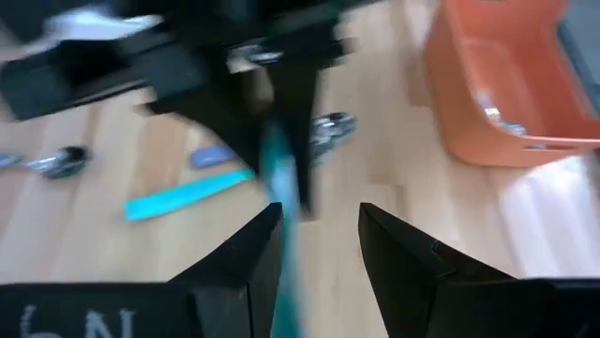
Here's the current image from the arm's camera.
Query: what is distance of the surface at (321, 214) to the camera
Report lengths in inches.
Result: About 11.0in
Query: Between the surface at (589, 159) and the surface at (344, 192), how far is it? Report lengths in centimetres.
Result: About 28.2cm
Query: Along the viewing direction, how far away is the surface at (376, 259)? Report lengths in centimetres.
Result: About 9.0cm
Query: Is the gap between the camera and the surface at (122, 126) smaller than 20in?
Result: Yep
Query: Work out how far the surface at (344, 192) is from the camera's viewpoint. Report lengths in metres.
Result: About 0.290m
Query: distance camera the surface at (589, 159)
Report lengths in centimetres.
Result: About 33.2cm
